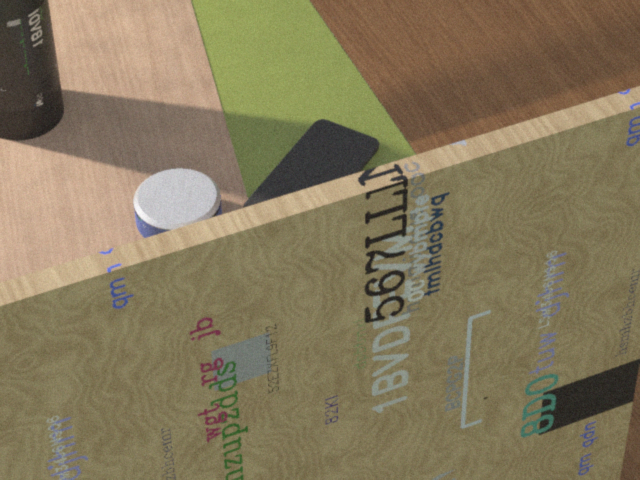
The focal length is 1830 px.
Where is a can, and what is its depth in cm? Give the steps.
Position in the image: (175, 201)
Opposite edges: (134, 210), (216, 185)
Span in pixels = √((216 − 134)² + (210 − 185)²) = 86 px
Real span ≈ 8.4 cm
Depth = focal length × real span ÷ span in pixels = 1830 × 8.4 ÷ 86 = 178.7 cm
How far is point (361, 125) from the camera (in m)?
1.90
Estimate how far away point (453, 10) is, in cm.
307.4
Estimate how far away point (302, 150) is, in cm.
186.3
